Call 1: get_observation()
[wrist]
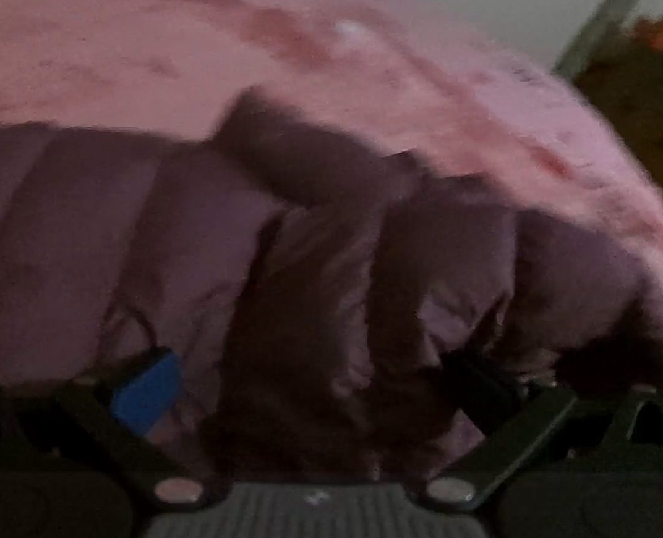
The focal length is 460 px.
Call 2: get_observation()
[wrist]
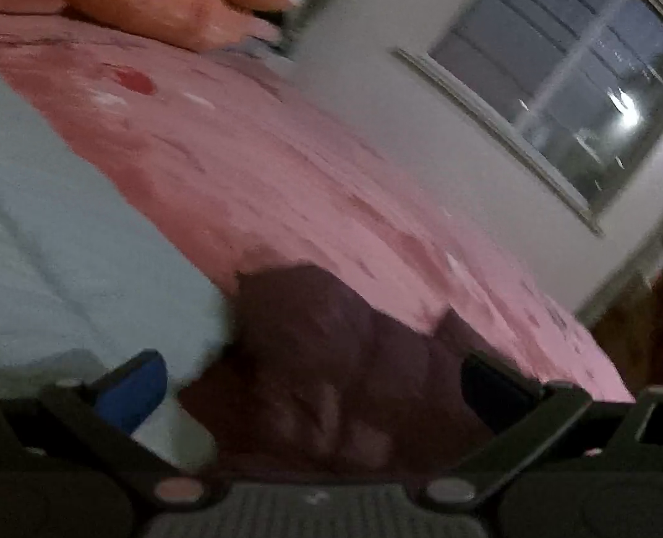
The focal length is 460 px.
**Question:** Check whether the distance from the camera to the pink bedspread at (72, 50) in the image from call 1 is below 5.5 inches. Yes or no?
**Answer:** No

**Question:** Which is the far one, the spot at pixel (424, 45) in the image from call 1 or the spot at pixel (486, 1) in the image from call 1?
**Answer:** The spot at pixel (486, 1) in the image from call 1

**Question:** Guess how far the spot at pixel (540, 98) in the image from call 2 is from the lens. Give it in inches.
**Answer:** 87.7 inches

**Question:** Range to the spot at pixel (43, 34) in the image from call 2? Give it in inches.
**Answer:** 17.7 inches

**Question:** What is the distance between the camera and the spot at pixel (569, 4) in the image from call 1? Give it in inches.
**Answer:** 69.2 inches

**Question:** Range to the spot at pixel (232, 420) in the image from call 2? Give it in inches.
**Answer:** 8.2 inches

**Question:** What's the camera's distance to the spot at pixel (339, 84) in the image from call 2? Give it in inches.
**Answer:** 89.5 inches

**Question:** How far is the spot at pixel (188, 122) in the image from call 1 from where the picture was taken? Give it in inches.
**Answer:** 11.1 inches

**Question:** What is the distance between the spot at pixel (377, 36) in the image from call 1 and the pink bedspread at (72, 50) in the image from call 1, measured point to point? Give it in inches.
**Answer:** 16.6 inches

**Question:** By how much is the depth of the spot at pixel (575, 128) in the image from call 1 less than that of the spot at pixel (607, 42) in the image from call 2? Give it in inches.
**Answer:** 50.0 inches

